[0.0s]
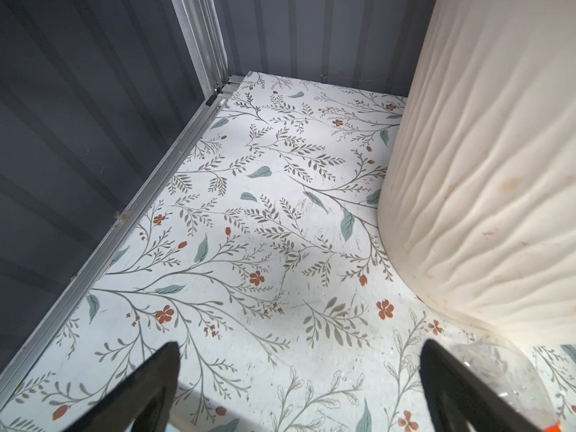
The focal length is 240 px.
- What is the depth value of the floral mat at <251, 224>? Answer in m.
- About 0.282 metres
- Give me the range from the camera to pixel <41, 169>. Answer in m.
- About 0.260 metres
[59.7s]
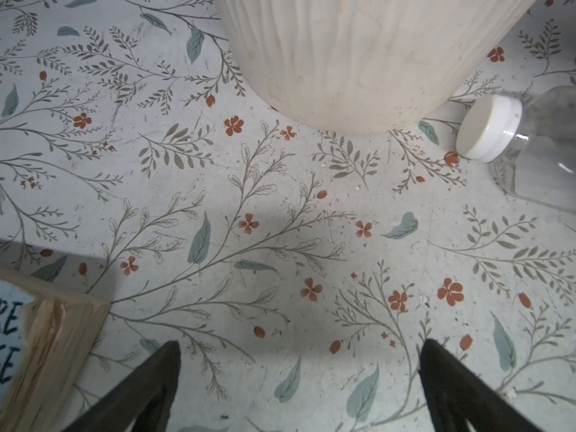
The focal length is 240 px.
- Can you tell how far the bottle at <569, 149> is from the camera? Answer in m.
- About 0.134 metres
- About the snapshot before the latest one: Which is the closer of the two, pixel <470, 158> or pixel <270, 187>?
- Pixel <470, 158>
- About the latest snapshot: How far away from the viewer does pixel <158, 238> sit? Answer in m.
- About 0.180 metres
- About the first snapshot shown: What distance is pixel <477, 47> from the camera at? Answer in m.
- About 0.100 metres
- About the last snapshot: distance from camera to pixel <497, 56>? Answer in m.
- About 0.203 metres
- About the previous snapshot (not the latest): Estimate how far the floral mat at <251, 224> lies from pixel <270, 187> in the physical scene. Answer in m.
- About 0.053 metres
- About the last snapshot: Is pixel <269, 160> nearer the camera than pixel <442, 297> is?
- No
